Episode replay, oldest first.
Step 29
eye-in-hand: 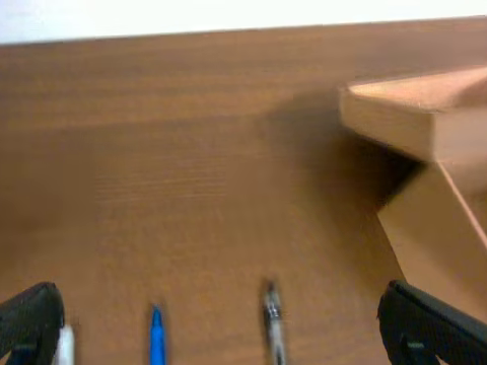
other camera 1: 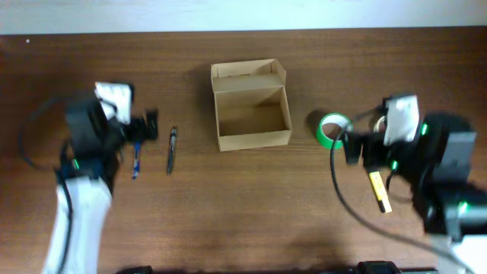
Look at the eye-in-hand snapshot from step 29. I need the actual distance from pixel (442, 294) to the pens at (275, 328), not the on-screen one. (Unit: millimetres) roughly 137 mm
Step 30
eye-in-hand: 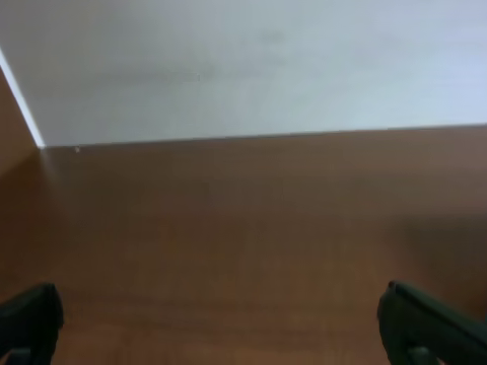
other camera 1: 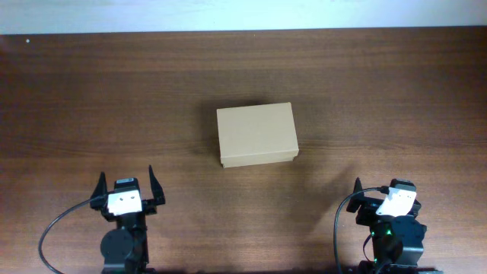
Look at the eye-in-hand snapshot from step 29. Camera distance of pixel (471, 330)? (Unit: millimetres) The depth is 66 mm.
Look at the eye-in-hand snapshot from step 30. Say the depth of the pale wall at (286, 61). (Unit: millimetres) Approximately 556 mm.
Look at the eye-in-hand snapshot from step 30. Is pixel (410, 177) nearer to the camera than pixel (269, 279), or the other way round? Pixel (269, 279) is the nearer one.
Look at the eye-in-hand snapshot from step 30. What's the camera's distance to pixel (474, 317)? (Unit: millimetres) It's 266 mm away.
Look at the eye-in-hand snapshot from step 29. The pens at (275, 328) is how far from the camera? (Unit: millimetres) 278 mm, roughly.
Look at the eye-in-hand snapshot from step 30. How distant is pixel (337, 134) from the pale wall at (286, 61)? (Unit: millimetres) Close to 156 mm.
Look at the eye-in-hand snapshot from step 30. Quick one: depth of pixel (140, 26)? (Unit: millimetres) I'd say 553 mm.
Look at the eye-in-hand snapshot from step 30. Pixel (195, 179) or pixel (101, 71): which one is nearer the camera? That would be pixel (195, 179).
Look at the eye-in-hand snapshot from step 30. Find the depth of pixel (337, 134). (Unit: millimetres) Estimated at 596 mm.
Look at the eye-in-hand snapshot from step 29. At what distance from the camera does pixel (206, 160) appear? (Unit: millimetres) The camera is 354 mm from pixel (206, 160).
